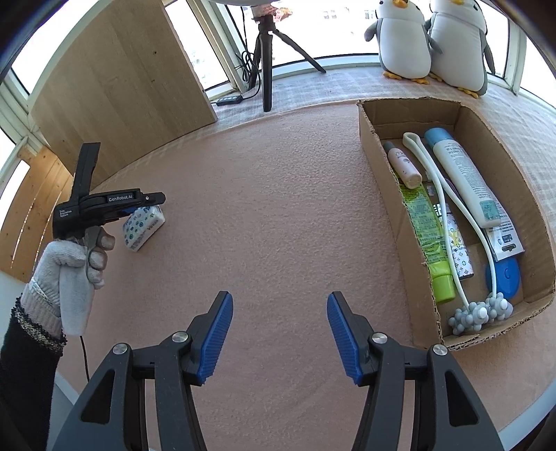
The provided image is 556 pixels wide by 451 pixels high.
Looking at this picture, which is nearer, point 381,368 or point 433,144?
point 381,368

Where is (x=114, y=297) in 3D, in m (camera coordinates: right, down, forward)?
(-0.269, 0.092, 0.268)

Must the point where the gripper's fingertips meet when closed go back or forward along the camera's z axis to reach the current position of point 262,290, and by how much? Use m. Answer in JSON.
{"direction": "forward", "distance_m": 0.079}

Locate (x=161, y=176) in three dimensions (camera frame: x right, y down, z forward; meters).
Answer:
(-0.224, -0.124, 0.354)

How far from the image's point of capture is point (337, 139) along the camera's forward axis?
26.4cm

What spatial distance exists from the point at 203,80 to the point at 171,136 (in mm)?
181

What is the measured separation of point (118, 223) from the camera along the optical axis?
0.345 meters

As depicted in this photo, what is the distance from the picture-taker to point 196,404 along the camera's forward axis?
0.171 meters

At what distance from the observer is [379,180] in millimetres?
201

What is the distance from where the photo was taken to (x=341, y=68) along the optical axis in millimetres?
369

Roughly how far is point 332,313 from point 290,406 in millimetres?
123

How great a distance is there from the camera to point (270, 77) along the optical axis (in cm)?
30.5

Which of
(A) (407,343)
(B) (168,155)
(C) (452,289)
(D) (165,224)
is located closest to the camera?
(C) (452,289)

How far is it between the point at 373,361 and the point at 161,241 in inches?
11.86

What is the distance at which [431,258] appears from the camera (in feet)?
0.477

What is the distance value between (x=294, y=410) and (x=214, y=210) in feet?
0.821

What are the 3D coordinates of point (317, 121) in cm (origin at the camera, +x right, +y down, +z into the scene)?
(6.0, -18.6, 29.3)

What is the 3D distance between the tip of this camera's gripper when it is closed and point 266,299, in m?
0.079

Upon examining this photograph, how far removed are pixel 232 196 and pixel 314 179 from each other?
106 mm

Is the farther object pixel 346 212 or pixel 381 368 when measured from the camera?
pixel 346 212

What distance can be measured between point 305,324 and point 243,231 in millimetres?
124

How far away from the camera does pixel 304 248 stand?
0.215 m

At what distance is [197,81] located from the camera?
0.306 meters

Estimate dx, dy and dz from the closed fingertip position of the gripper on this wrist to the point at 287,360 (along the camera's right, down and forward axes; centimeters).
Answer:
(0.7, 7.2, 4.4)

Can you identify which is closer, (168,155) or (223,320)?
(223,320)

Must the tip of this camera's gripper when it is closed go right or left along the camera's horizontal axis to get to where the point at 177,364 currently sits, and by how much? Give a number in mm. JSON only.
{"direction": "left", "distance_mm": 37}

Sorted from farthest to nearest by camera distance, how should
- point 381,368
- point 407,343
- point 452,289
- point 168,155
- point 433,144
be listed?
1. point 168,155
2. point 433,144
3. point 407,343
4. point 452,289
5. point 381,368
